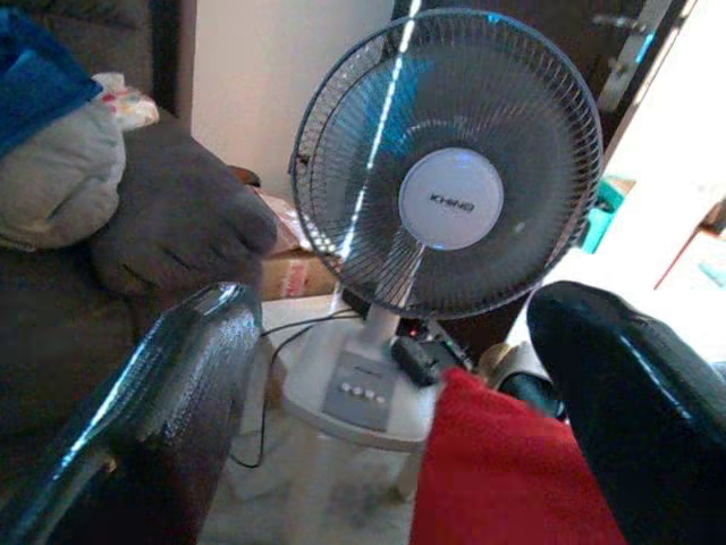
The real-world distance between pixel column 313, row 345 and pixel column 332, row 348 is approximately 36 mm.
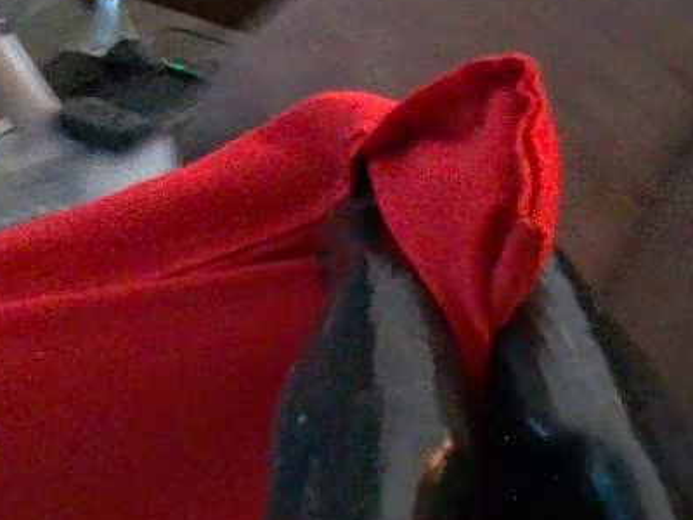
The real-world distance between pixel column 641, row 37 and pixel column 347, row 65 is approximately 211 mm.
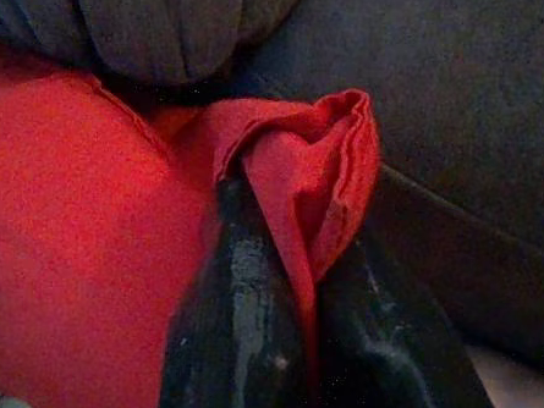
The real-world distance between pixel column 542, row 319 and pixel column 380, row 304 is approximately 181 mm.
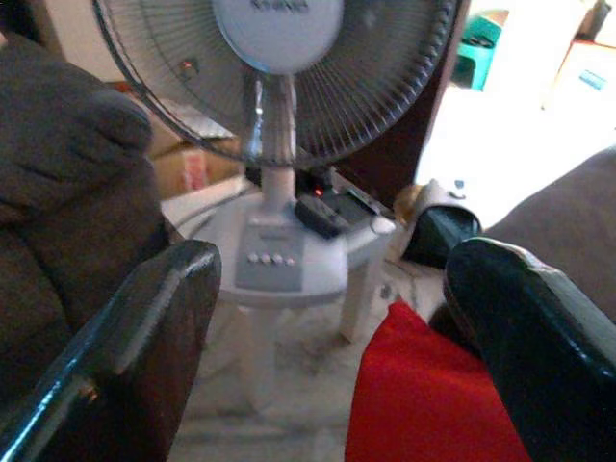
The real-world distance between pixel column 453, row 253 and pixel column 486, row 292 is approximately 19 mm.
